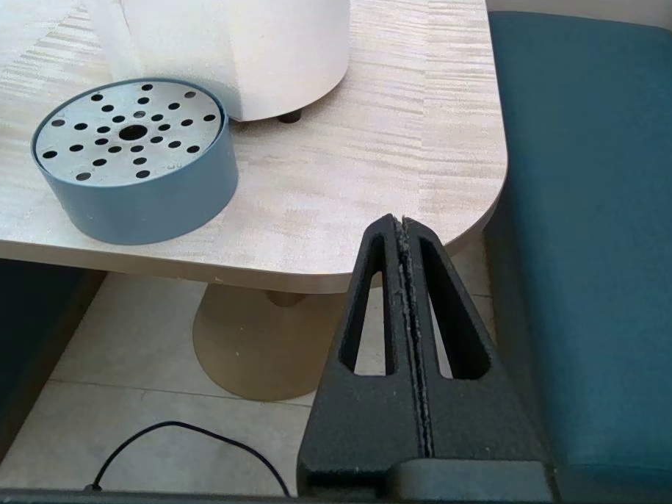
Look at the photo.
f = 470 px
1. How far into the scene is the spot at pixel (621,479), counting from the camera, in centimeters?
about 53.1 centimeters
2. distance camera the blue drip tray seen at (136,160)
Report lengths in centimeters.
about 29.3 centimeters
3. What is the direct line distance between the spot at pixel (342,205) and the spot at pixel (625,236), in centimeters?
about 57.1 centimeters
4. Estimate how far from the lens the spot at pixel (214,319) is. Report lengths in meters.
about 1.109 meters
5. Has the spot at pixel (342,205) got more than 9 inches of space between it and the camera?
yes
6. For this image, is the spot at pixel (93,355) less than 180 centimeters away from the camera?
yes
